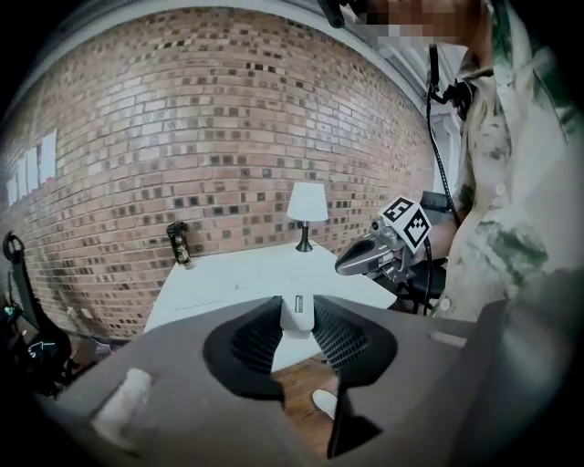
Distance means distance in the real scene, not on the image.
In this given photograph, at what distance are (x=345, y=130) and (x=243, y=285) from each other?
1.03 metres

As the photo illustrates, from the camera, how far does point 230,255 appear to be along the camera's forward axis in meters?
0.65

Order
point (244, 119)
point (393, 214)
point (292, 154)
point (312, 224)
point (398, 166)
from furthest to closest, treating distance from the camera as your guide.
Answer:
point (398, 166) > point (312, 224) > point (292, 154) > point (244, 119) > point (393, 214)

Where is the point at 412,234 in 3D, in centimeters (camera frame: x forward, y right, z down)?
(19.3, 20.6, 0.8)

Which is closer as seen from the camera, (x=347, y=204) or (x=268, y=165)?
(x=268, y=165)

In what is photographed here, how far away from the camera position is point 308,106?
607mm

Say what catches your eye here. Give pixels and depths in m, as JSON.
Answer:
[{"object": "charger", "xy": [297, 314], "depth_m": 0.100}]

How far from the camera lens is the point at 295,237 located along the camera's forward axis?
32.52 inches

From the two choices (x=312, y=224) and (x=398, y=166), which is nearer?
(x=312, y=224)

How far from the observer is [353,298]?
15.95 inches

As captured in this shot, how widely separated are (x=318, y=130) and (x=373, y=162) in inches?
21.65

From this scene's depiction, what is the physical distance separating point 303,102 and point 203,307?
1018 mm

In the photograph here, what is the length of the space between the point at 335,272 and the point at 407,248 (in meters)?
0.38

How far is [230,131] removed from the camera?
20.21 inches

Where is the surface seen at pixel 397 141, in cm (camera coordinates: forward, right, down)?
(99.1, 99.1, -84.5)

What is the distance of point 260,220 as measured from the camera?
706 millimetres

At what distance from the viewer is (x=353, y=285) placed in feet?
1.54

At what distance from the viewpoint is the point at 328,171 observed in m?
0.79
